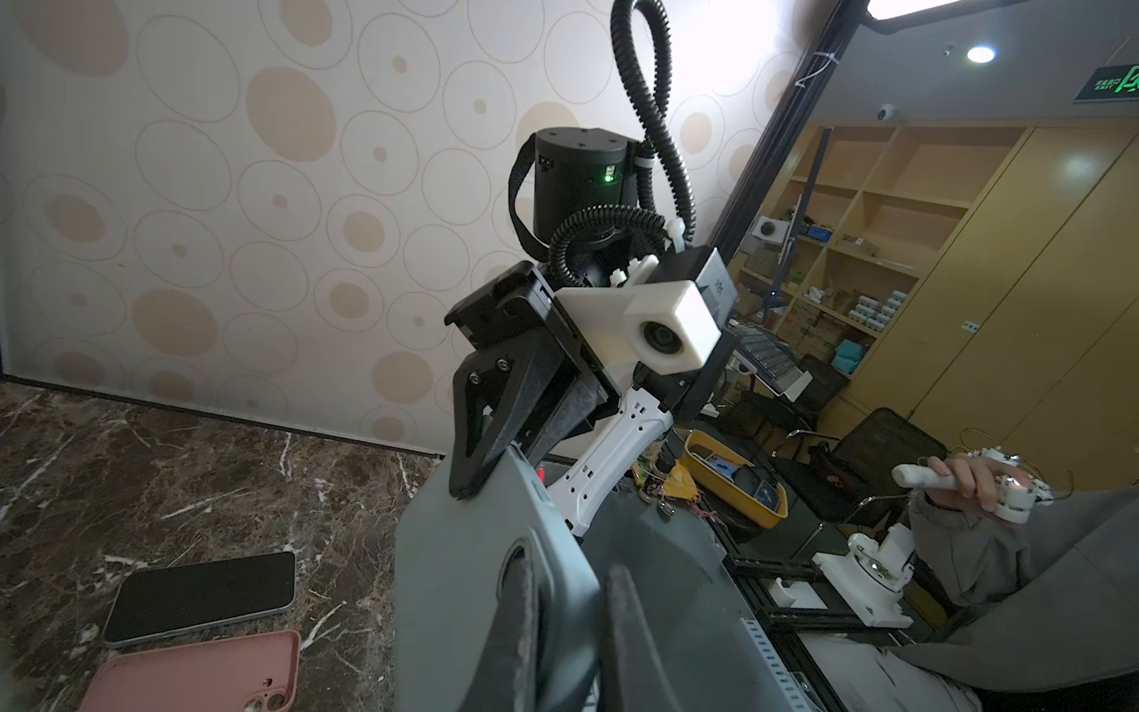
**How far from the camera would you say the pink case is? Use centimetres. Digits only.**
36.8

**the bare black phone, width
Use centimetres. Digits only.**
6.9

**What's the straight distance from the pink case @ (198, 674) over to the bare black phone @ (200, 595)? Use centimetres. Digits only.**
7.5

